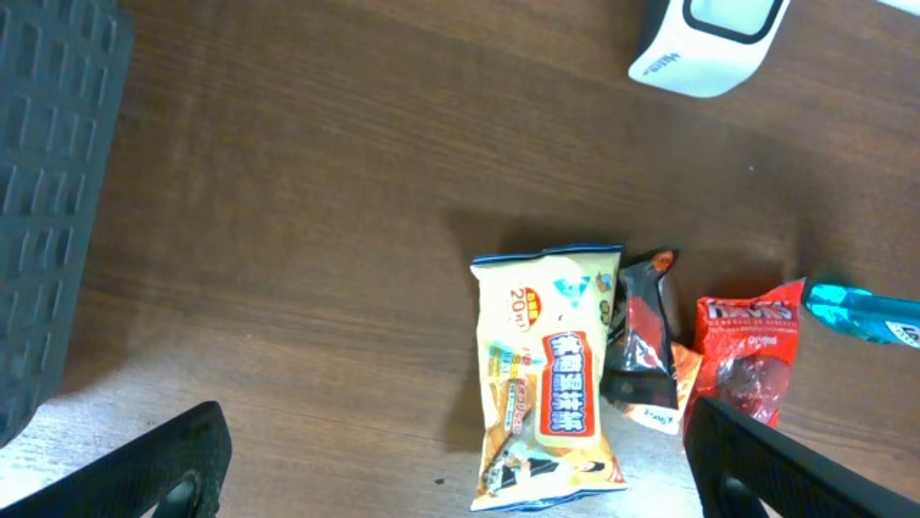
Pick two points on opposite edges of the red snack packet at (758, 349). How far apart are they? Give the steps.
Actual size ≈ 8.5 cm
Opposite edges: (696, 342), (794, 353)
Size in pixels = √((794 - 696)² + (353 - 342)²) = 99 px
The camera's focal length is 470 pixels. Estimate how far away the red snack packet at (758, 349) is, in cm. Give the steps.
Depth = focal length · actual size / size in pixels = 470 · 8.5 / 99 = 40.4 cm
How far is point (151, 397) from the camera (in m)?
0.37
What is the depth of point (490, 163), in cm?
39.6
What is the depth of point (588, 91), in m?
0.40
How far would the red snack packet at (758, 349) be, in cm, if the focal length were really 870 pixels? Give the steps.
Depth = focal length · actual size / size in pixels = 870 · 8.5 / 99 = 74.7 cm
